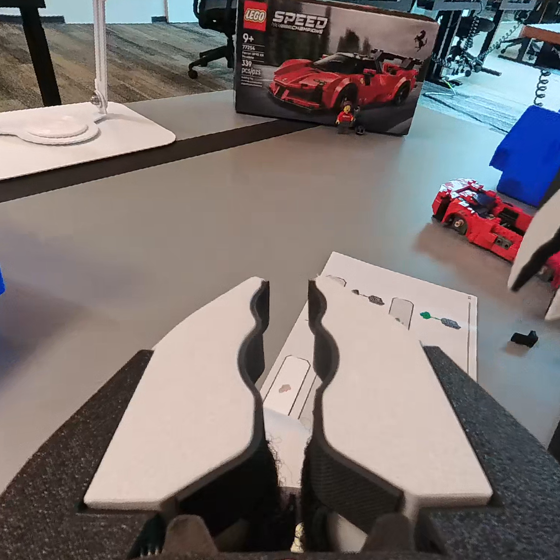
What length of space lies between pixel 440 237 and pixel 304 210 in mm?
138

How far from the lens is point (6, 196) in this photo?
37.0cm

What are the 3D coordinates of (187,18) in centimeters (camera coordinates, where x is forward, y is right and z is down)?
(482.3, -103.6, -294.3)

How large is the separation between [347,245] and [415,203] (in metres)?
0.132

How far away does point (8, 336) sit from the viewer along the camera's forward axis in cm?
24.7

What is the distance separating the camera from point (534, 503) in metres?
0.059

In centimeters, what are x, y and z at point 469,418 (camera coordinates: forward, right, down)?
(7.4, 3.6, 2.7)

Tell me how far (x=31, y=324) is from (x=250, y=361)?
8.56 inches

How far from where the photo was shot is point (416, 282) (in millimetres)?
336

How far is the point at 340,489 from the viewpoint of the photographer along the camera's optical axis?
0.069m

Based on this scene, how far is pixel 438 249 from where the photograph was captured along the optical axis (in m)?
0.383

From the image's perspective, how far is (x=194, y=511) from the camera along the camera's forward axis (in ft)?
0.206

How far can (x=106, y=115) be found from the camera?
539mm

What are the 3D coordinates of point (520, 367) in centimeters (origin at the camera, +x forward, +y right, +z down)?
(27.1, 16.8, 6.2)

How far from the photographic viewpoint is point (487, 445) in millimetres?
68
